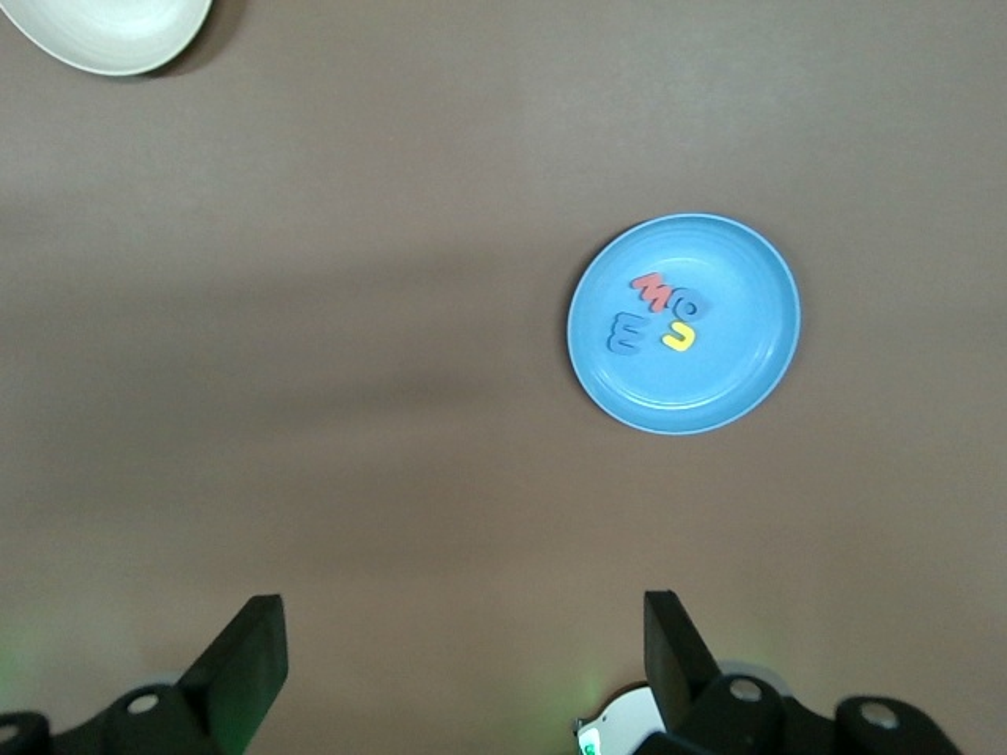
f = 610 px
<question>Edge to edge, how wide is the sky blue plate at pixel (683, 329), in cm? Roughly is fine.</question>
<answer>20 centimetres</answer>
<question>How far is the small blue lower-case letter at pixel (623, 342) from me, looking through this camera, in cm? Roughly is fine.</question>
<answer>55 centimetres</answer>
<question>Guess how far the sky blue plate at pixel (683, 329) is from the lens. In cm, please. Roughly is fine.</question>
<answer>54 centimetres</answer>
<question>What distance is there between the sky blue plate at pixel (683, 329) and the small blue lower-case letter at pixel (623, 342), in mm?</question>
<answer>54 millimetres</answer>
